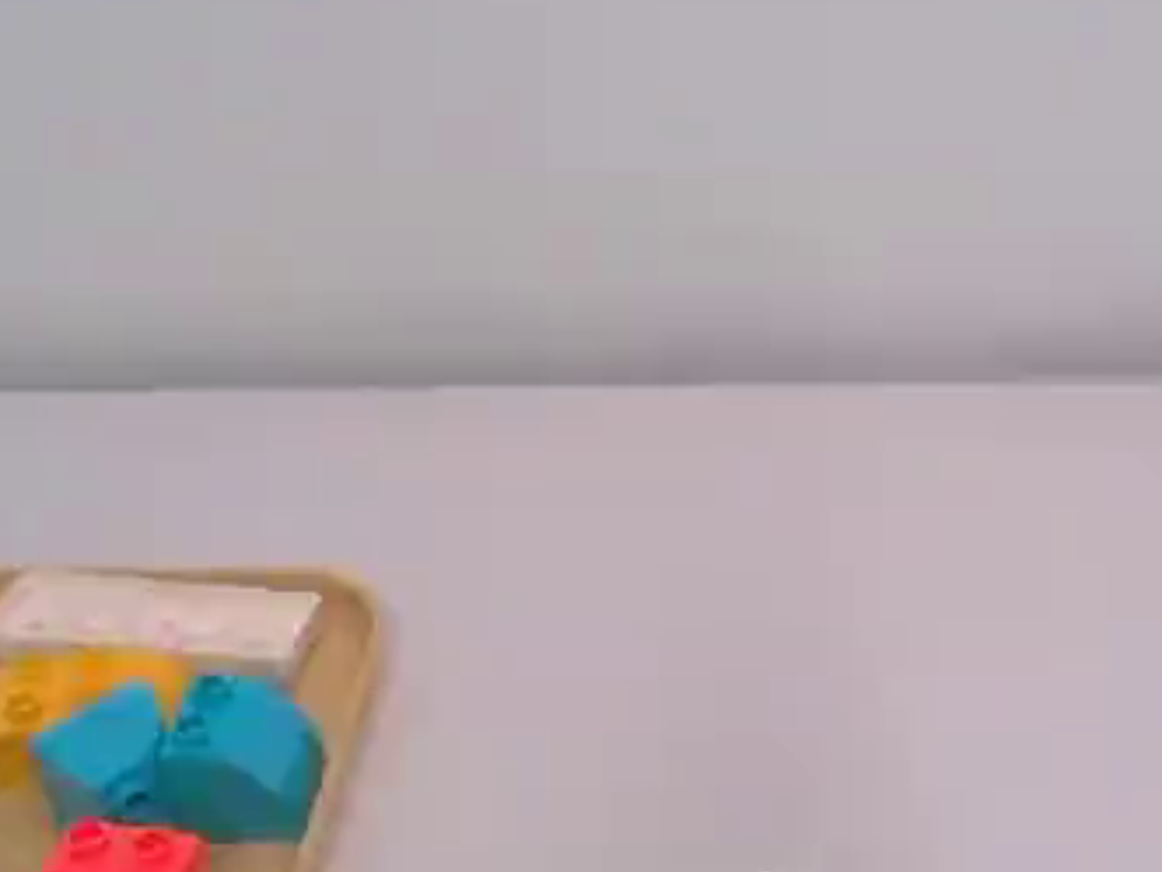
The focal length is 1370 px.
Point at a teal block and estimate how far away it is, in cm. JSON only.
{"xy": [103, 751], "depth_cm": 33.3}
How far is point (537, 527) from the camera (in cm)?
47.6
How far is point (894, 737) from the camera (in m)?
0.391
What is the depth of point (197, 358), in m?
0.578
